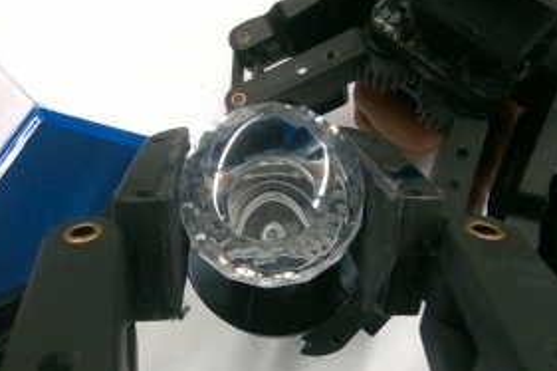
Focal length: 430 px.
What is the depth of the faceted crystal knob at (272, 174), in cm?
9.5
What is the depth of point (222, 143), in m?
0.097
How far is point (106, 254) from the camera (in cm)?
7.2
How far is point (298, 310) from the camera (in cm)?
10.9
